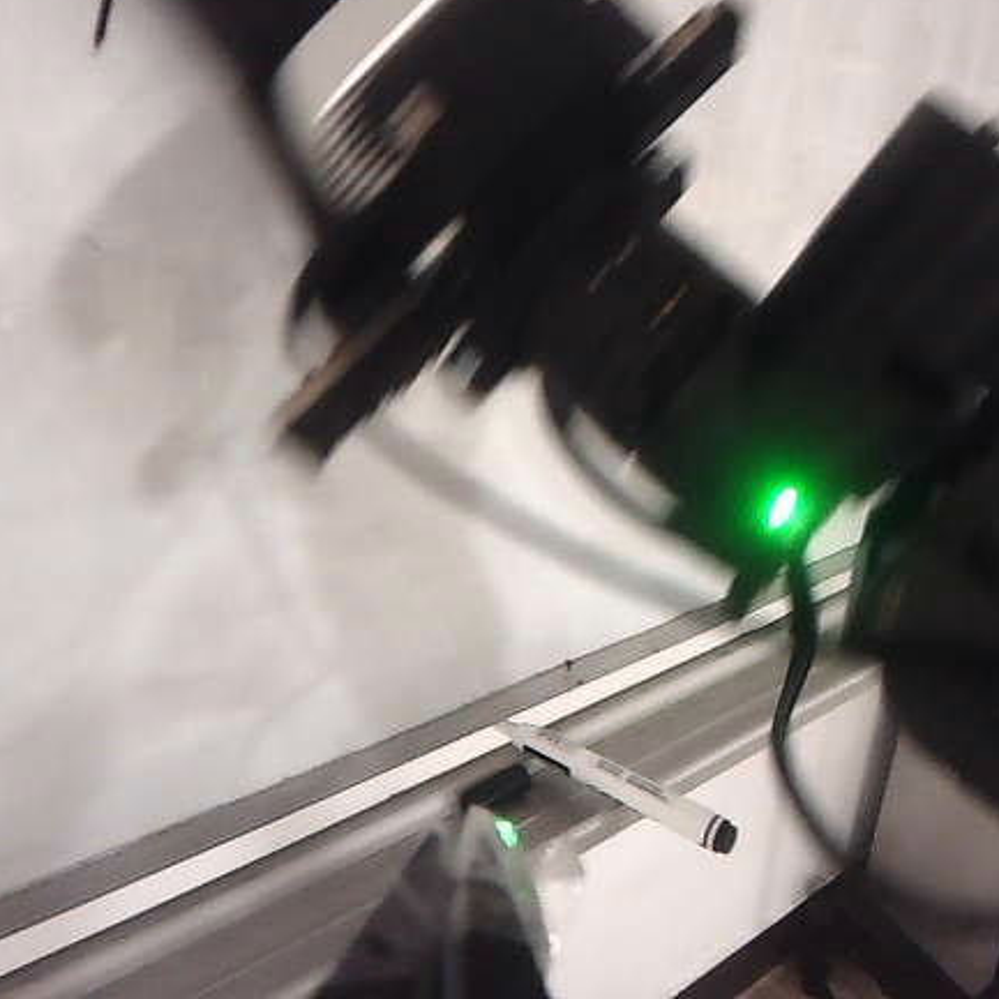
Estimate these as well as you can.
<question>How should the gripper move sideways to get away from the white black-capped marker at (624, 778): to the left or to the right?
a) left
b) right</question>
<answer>a) left</answer>
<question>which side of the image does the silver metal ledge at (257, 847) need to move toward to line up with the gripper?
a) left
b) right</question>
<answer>b) right</answer>
